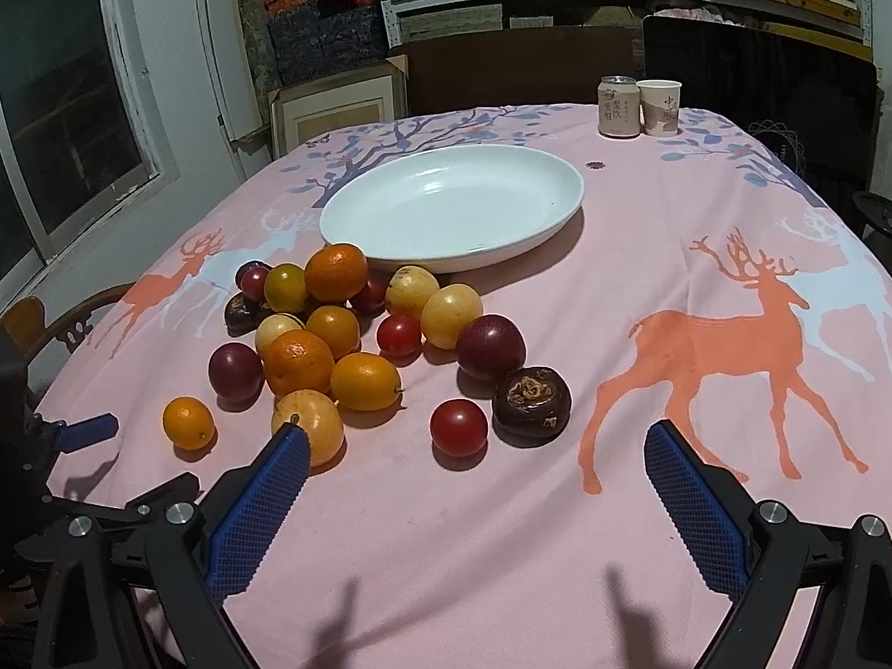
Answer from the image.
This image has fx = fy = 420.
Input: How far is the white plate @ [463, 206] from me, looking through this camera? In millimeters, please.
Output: Looks like 417 mm.
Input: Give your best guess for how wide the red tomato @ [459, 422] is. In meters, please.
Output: I'd estimate 0.029 m.
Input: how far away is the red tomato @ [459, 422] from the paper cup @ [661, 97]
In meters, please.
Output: It's about 0.559 m.
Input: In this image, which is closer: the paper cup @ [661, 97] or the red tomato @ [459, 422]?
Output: The red tomato, it seems.
